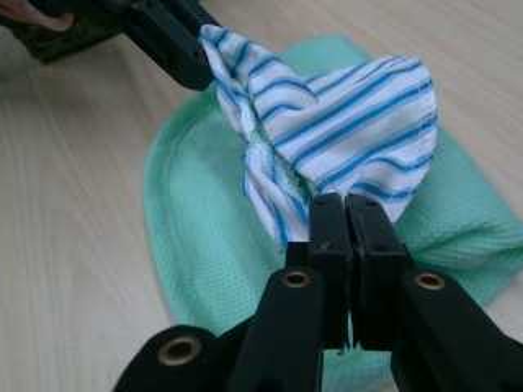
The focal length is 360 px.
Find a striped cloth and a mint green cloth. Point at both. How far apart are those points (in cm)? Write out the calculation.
Striped cloth: at (337, 129), depth ≈ 13.7 cm
Mint green cloth: at (464, 234), depth ≈ 12.3 cm
Difference across the image ≈ 5.8 cm
Depth difference = 13.7 − 12.3 = 1.4 cm
Total distance = √(difference across the image² + depth difference²) = √(5.8² + 1.4²) = 6.0 cm
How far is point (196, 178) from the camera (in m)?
0.19
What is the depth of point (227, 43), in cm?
15.4
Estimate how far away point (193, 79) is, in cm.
16.1
